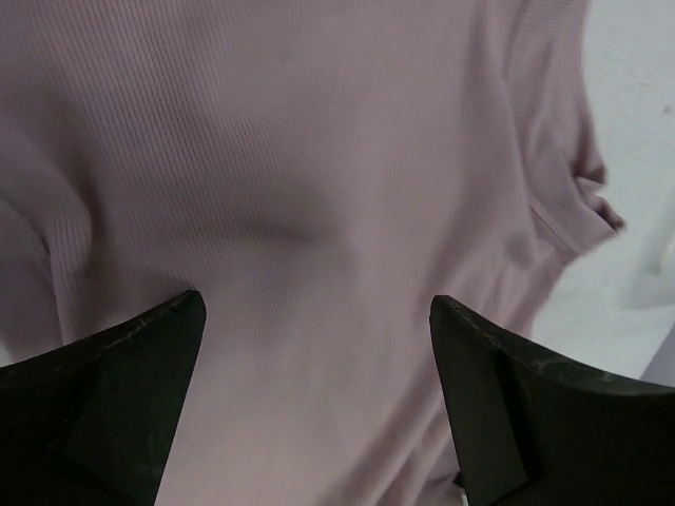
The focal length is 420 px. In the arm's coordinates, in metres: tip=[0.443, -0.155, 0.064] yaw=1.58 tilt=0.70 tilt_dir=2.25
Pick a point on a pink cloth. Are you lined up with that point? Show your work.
Pink cloth: pixel (322, 163)
Going straight down, the gripper lands at: (271, 265)
Gap right in the picture ≈ 0.023 m
Gap up in the picture ≈ 0.041 m
Picture right, in the arm's axes = (cos(yaw), sin(yaw)) = (cos(1.58), sin(1.58)) = (-0.009, 1.000)
Picture up, in the arm's axes = (-sin(yaw), cos(yaw)) = (-1.000, -0.009)
Move = gap right * picture right + gap up * picture up = 0.023 * (-0.009, 1.000) + 0.041 * (-1.000, -0.009) = (-0.041, 0.023) m
Goal = tip + move = (0.443, -0.155) + (-0.041, 0.023) = (0.402, -0.132) m
Distance to move = sqrt((-0.041)^2 + 0.023^2) = 0.047 m
Lined up (within 0.02 m)? 0.047 >= 0.02, so no
